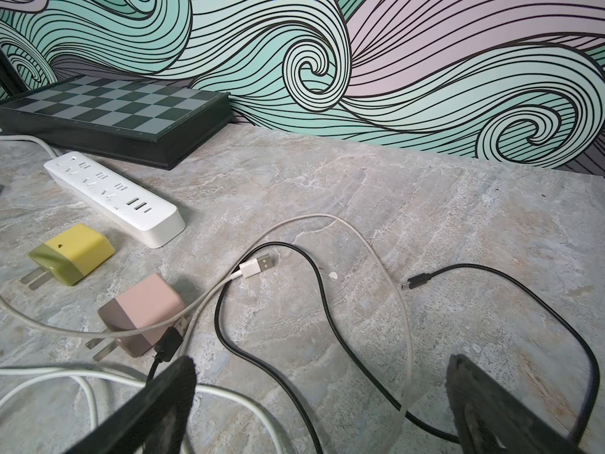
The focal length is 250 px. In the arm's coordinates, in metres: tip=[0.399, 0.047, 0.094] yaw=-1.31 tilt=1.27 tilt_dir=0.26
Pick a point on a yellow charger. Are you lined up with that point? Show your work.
Yellow charger: pixel (72, 252)
Going straight down, the gripper lands at: (318, 427)
Error right in the image ≈ -0.223 m
Error up in the image ≈ 0.115 m
Image right, in the arm's axes = (cos(yaw), sin(yaw)) = (cos(-1.31), sin(-1.31)) = (0.258, -0.966)
Image up, in the arm's axes = (-sin(yaw), cos(yaw)) = (0.966, 0.258)
Move = error right × image right + error up × image up = -0.223 × (0.258, -0.966) + 0.115 × (0.966, 0.258) = (0.054, 0.245) m
Target = tip + move = (0.399, 0.047) + (0.054, 0.245) = (0.453, 0.292) m
Distance to move = √(0.054² + 0.245²) = 0.251 m
Lined up (within 0.02 m)? 0.251 ≥ 0.02, so no
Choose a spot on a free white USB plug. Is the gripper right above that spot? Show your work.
Free white USB plug: pixel (256, 268)
Going straight down, the gripper lands at: (318, 427)
Error right in the image ≈ -0.057 m
Error up in the image ≈ 0.111 m
Image right, in the arm's axes = (cos(yaw), sin(yaw)) = (cos(-1.31), sin(-1.31)) = (0.258, -0.966)
Image up, in the arm's axes = (-sin(yaw), cos(yaw)) = (0.966, 0.258)
Move = error right × image right + error up × image up = -0.057 × (0.258, -0.966) + 0.111 × (0.966, 0.258) = (0.093, 0.084) m
Target = tip + move = (0.399, 0.047) + (0.093, 0.084) = (0.492, 0.131) m
Distance to move = √(0.093² + 0.084²) = 0.125 m
Lined up (within 0.02 m)? 0.125 ≥ 0.02, so no
